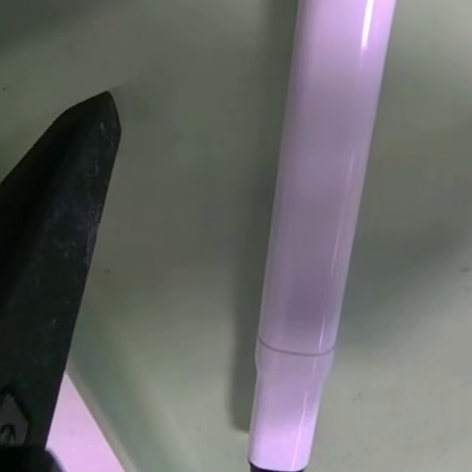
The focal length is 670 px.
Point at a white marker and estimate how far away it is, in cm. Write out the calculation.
Position in the image: (336, 163)
Edge pixels: (284, 117), (373, 128)
Apparent span = sqrt((373 - 284)^2 + (128 - 117)^2) = 90 px
True span ≈ 1.6 cm
Distance = focal length * true span / apparent span = 670 * 1.6 / 90 = 11.9 cm
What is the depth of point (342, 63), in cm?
11.2
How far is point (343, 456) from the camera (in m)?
0.155
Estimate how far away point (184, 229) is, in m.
0.137
